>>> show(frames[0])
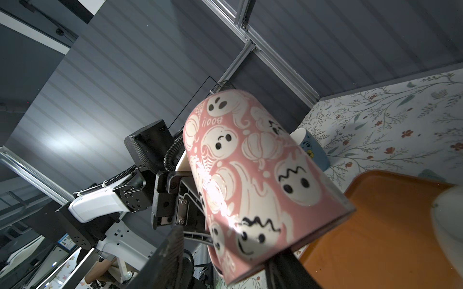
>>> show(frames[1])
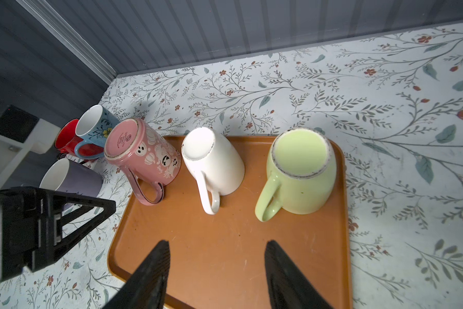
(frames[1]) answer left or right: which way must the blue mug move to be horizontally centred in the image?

right

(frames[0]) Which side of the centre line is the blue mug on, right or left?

right

